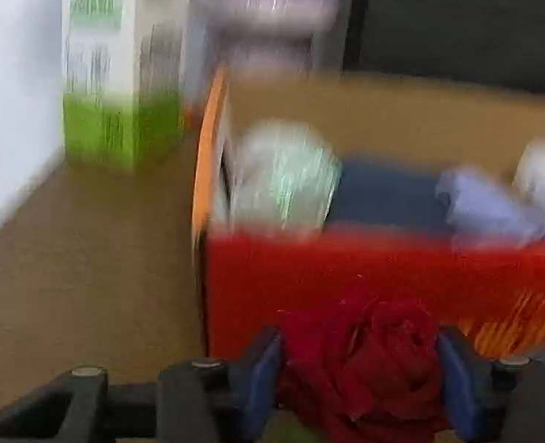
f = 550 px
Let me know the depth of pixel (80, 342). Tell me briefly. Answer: 22.7 centimetres from the camera.
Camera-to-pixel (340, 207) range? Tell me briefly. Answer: Roughly 29.1 centimetres from the viewpoint.
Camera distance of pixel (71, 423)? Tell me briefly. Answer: 8.1 centimetres or so.
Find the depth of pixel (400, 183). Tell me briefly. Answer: 31.2 centimetres or so.
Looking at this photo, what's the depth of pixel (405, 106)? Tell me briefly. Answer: About 38.9 centimetres from the camera.
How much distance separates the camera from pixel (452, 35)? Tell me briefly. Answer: Approximately 42.8 centimetres.
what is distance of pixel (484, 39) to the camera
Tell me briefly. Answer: Depth: 42.7 centimetres.
